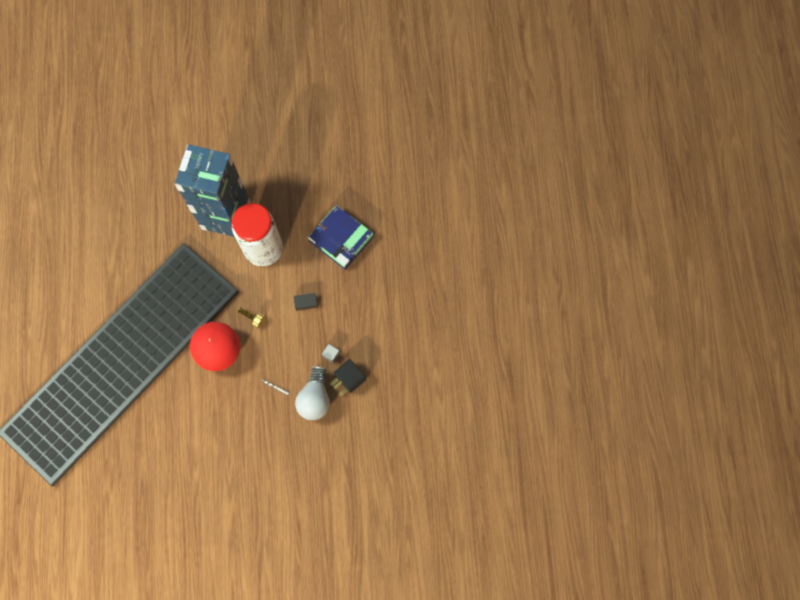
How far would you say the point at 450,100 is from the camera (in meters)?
1.853

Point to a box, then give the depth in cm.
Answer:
(340,237), 175.9 cm

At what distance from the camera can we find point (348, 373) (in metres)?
1.685

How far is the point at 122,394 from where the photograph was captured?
170.1 centimetres

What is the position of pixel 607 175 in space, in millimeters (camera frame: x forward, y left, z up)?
(1808, -361, 217)

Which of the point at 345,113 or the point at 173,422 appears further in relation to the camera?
the point at 345,113

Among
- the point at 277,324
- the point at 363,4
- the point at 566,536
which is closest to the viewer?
the point at 566,536

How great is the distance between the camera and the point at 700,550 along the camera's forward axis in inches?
64.20

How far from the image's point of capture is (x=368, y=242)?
1776 millimetres

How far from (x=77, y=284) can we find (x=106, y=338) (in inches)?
4.67

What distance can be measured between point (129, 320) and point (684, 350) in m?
0.924

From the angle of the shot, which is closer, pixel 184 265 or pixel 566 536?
pixel 566 536

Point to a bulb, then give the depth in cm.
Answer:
[313, 396], 165.6 cm

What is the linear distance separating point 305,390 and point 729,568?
0.721 m

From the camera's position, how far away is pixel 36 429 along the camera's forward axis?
1.690 m

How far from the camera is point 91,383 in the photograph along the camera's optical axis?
5.609 feet

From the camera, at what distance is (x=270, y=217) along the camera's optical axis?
1.656 metres

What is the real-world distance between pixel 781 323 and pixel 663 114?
418 millimetres

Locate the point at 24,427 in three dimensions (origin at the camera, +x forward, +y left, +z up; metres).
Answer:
(1.689, 0.610, -0.207)
